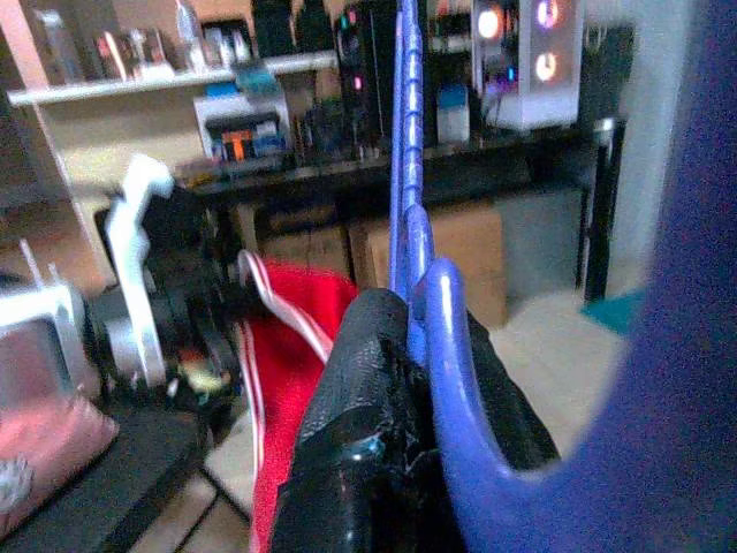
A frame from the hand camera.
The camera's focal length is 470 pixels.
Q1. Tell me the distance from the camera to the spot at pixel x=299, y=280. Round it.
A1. Depth: 29 cm.

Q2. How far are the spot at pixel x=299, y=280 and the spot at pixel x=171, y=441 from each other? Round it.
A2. 67 cm

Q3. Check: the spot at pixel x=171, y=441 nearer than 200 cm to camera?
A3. Yep.

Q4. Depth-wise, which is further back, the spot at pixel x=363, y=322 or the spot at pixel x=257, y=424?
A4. The spot at pixel x=257, y=424 is further.

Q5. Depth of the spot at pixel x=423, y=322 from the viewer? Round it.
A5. It's 8 cm away.

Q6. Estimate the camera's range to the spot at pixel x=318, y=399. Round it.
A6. I'd say 6 cm.

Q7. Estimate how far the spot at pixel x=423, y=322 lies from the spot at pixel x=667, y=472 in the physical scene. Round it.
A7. Roughly 4 cm.

